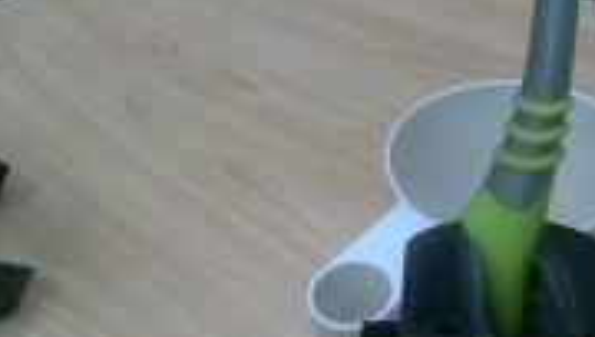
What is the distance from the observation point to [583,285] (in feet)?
0.266

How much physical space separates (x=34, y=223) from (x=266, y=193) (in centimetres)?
11.2

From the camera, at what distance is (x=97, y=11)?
1.740 ft

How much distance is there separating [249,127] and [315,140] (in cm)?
4.0

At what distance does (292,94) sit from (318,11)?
9.2 cm

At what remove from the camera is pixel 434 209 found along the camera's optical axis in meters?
0.241

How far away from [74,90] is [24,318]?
0.172 m

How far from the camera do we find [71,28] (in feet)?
1.702

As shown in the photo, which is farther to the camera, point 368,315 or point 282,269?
point 282,269

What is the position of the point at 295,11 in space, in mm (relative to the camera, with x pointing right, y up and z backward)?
(2, 102, -494)

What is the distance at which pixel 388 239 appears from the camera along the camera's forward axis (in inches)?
7.37

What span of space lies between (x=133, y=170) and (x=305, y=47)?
5.24 inches

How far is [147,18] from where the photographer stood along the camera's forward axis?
20.20 inches

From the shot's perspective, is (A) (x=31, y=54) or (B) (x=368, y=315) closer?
(B) (x=368, y=315)

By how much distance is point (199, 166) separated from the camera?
385 millimetres

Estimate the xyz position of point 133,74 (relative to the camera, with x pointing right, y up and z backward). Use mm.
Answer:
(-94, 54, -463)

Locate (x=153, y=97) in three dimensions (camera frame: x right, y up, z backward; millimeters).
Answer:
(-79, 39, -441)

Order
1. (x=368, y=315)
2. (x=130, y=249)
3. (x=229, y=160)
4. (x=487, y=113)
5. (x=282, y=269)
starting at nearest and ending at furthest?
(x=368, y=315) < (x=487, y=113) < (x=282, y=269) < (x=130, y=249) < (x=229, y=160)

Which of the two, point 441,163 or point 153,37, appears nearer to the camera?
point 441,163

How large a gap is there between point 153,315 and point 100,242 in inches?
2.24

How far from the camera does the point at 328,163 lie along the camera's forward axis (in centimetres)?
37.0

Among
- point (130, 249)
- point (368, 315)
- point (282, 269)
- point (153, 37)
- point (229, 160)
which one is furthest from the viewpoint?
point (153, 37)

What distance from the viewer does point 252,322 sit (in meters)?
0.301
